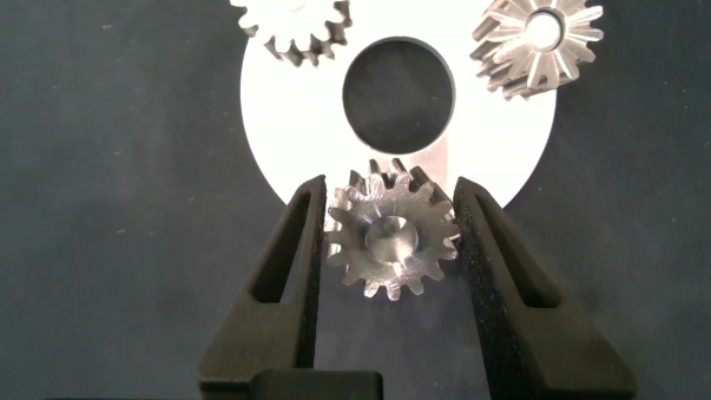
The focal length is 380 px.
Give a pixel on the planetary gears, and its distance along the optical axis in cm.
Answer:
(393, 240), 11.8 cm

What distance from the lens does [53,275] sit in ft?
0.615

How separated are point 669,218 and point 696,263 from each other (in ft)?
0.089

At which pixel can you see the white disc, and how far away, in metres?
(498, 143), 0.168 metres

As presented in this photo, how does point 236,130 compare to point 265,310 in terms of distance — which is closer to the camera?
point 265,310

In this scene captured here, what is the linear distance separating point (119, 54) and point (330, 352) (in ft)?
0.563

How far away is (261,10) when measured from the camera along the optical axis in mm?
137

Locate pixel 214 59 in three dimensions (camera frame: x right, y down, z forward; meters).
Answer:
(-0.064, -0.063, 0.172)

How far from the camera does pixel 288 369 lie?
0.062 meters

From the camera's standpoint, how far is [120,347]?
7.57 inches

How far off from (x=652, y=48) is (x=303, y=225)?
179mm

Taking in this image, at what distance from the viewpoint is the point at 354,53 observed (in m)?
0.164

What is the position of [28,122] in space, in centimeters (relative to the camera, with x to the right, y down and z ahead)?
(-15.1, -3.6, 17.7)

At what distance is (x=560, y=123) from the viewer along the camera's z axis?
6.87 inches

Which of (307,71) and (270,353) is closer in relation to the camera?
(270,353)

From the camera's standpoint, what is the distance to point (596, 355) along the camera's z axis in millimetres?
67

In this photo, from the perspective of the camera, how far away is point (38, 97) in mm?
175

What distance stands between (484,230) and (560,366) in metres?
0.038
